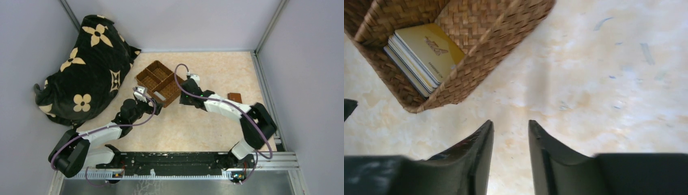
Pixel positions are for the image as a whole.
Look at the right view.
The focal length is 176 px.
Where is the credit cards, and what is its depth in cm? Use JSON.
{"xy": [423, 57], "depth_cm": 20.3}
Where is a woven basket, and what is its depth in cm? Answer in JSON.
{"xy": [498, 41], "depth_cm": 16.7}
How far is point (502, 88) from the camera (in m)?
0.230
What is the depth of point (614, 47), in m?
0.185
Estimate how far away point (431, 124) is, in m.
0.275
